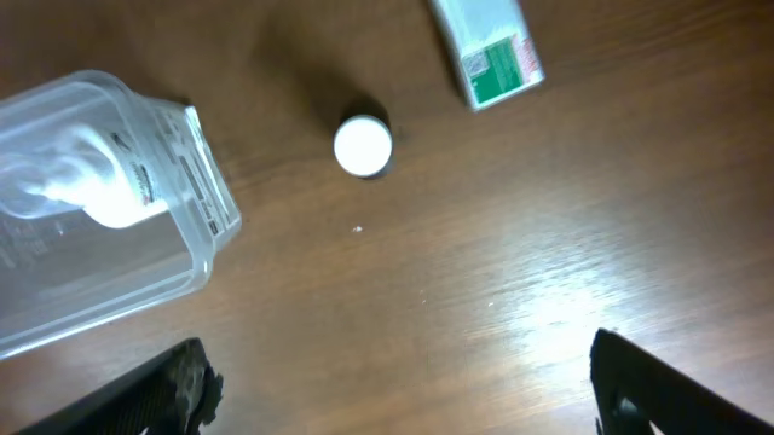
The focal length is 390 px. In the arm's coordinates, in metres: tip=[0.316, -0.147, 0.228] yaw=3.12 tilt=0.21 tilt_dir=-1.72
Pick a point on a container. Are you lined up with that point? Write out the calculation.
Container: pixel (100, 260)
Going straight down, the gripper lands at: (377, 198)
Offset right in the picture ≈ -0.237 m
Offset up in the picture ≈ -0.055 m
Picture right, in the arm's axes = (cos(yaw), sin(yaw)) = (cos(3.12), sin(3.12)) = (-1.000, 0.022)
Picture up, in the arm's axes = (-sin(yaw), cos(yaw)) = (-0.022, -1.000)
Move = offset right × picture right + offset up × picture up = -0.237 × (-1.000, 0.022) + (-0.055) × (-0.022, -1.000) = (0.238, 0.050) m
Target = tip + move = (0.316, -0.147) + (0.238, 0.050) = (0.554, -0.097) m
Distance to move = √(0.238² + 0.050²) = 0.243 m
Lined up (within 0.02 m)? 0.243 ≥ 0.02, so no
